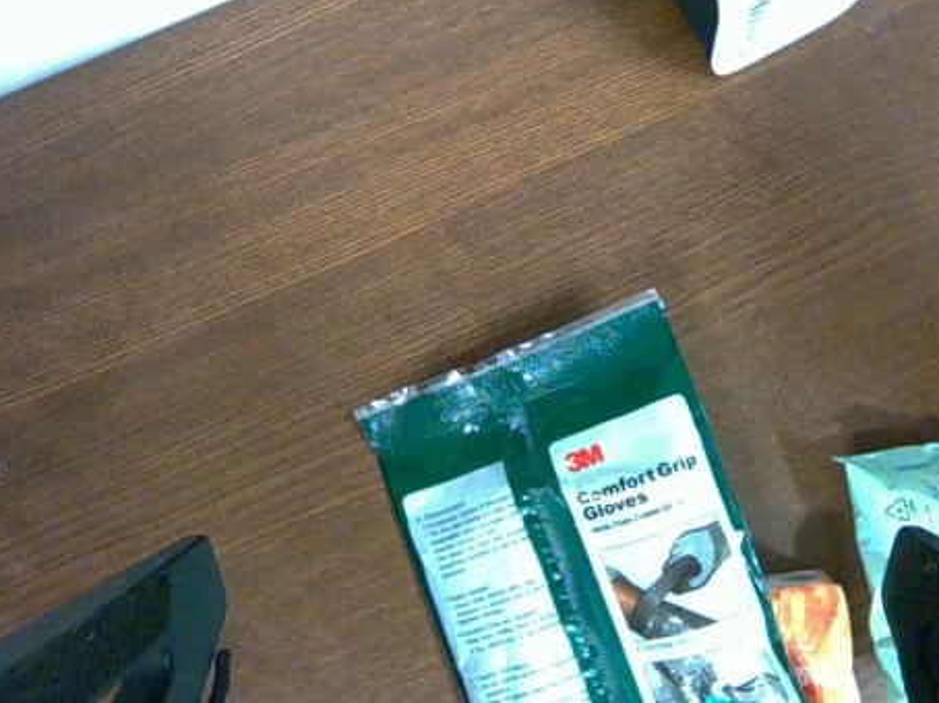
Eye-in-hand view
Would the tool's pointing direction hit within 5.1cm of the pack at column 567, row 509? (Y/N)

N

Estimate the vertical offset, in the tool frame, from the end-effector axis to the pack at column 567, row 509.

down: 11.3cm

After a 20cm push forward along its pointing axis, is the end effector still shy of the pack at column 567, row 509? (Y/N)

N

